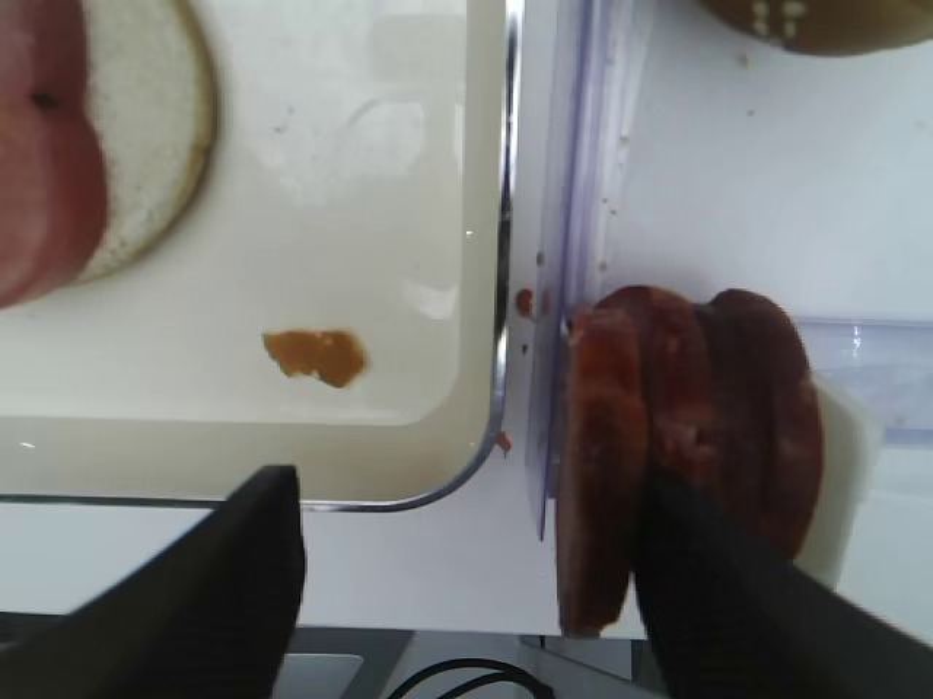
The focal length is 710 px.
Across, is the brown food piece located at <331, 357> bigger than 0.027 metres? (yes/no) No.
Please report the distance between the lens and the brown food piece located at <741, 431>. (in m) 0.130 metres.
